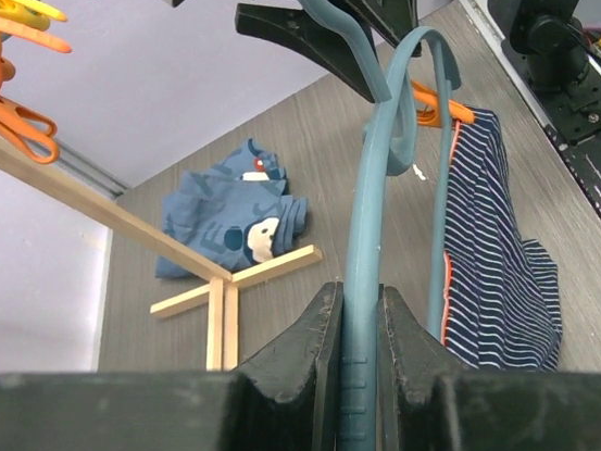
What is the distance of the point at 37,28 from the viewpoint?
0.291m

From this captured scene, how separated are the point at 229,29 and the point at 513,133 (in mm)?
480

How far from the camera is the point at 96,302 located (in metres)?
0.825

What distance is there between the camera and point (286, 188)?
0.706 meters

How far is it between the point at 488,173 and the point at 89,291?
2.409 feet

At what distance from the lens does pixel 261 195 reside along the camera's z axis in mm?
679

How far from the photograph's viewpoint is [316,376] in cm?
7.8

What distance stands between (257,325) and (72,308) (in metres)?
0.361

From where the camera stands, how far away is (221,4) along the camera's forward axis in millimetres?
746

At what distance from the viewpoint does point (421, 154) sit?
59.7 centimetres

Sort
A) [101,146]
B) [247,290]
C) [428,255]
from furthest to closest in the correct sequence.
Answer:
[101,146] > [247,290] > [428,255]

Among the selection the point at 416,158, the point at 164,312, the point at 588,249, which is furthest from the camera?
the point at 164,312

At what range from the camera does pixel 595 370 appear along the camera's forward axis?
0.375 meters

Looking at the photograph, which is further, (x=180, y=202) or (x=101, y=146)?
(x=101, y=146)

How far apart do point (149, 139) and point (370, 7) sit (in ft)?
2.350

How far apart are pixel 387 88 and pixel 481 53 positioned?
0.526m

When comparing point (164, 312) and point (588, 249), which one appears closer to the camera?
point (588, 249)

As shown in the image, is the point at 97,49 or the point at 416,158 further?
the point at 97,49

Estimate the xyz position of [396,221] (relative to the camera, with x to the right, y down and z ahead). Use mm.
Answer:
(119, -5, 569)

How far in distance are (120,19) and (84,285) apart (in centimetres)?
43.1

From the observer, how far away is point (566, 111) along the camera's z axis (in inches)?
19.56

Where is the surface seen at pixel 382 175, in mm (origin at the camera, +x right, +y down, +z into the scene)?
(27, -16, 151)

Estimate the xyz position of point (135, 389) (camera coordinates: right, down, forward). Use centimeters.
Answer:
(-1.2, 1.2, 3.5)
